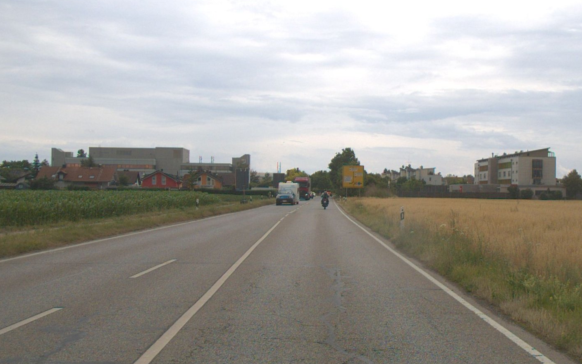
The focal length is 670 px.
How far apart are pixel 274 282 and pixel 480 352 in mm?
5289

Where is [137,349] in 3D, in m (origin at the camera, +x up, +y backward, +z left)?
(-1.54, -6.52, 1.47)

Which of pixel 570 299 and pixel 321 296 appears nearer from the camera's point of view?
pixel 570 299

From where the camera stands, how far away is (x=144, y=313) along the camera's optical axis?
27.6 feet

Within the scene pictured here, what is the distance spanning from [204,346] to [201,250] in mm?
10461

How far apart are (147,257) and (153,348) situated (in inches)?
362

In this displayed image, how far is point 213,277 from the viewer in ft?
38.8

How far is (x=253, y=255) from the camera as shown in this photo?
51.8ft

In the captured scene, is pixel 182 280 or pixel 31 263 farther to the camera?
pixel 31 263

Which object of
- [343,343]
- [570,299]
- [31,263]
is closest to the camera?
[343,343]

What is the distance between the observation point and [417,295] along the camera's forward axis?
10.1 meters

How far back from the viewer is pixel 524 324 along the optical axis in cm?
787

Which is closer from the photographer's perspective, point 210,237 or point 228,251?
point 228,251

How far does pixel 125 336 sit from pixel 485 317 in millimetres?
4388

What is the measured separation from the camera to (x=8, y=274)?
1277 cm

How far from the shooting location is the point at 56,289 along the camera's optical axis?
10.8 metres

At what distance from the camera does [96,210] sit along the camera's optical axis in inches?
1600

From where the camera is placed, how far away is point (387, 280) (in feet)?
38.7

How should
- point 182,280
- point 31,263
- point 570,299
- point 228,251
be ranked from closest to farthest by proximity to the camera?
1. point 570,299
2. point 182,280
3. point 31,263
4. point 228,251

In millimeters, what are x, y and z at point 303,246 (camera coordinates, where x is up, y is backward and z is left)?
(-1728, -18789, -360)

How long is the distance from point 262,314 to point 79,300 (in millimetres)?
2765

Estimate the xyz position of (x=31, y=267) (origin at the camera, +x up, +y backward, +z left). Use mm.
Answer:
(-1641, -13762, 5218)

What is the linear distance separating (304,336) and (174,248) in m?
11.2
